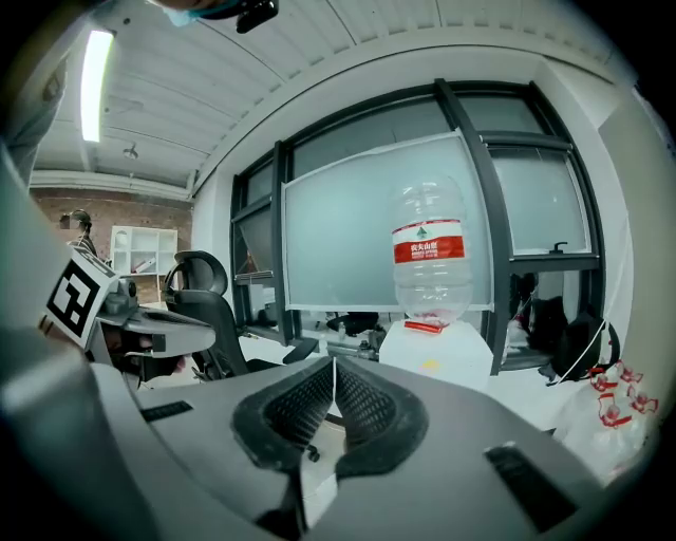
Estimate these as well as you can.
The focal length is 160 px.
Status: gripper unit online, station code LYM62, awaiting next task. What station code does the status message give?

LYM62

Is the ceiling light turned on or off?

The ceiling light is turned on.

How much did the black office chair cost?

The photo can't tell that.

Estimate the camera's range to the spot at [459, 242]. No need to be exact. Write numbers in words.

Thirty-four centimetres

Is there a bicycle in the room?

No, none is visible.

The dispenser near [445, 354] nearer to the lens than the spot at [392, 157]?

Yep

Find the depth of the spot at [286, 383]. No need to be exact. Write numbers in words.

Seven centimetres

